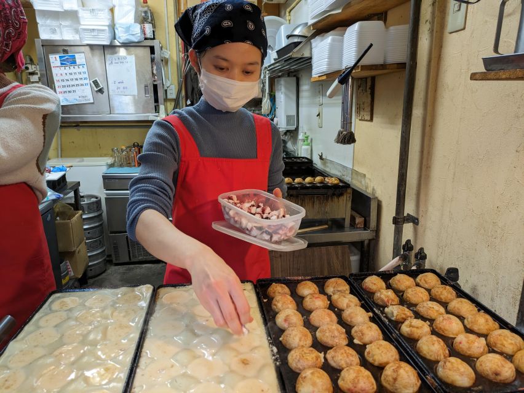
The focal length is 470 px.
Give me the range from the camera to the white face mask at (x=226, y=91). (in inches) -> Depth: 41.7 in.
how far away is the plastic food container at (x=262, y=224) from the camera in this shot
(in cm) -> 94.8 cm from the camera.
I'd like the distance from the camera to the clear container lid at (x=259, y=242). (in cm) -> That's 93.9 cm.
